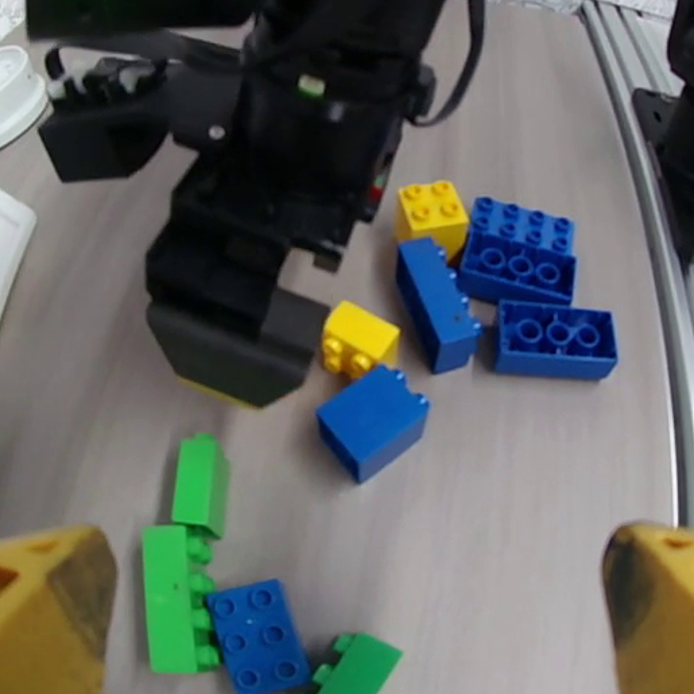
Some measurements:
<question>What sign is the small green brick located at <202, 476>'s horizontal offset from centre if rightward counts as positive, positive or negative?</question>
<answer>negative</answer>
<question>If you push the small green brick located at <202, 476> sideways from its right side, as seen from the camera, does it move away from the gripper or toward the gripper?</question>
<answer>away from the gripper</answer>
